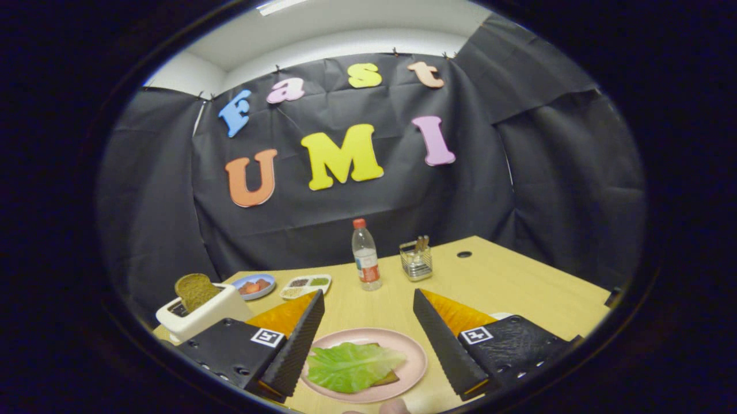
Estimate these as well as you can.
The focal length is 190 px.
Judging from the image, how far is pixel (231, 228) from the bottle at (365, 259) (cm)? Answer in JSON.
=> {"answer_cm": 77.2}
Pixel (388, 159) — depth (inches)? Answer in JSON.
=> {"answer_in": 33.8}
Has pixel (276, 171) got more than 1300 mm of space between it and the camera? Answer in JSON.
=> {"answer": false}
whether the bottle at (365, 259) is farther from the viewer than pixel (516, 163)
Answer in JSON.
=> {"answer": false}
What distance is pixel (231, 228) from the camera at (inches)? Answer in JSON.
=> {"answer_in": 29.6}
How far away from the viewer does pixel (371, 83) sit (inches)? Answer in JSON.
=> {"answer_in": 32.1}
